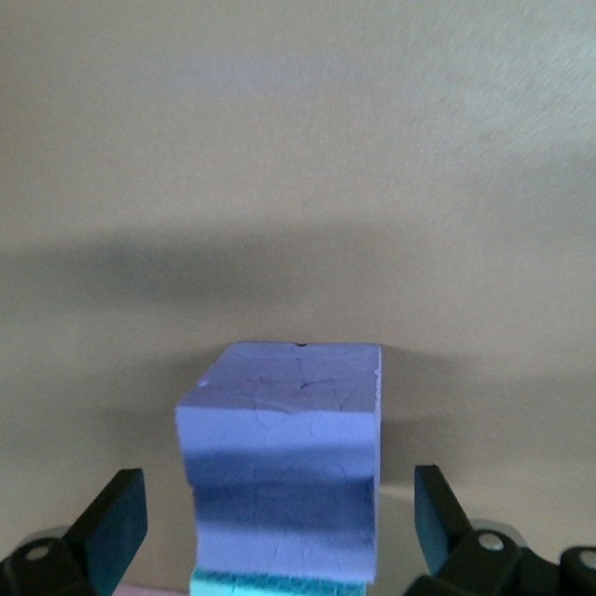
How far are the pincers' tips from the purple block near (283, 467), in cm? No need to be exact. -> 3cm
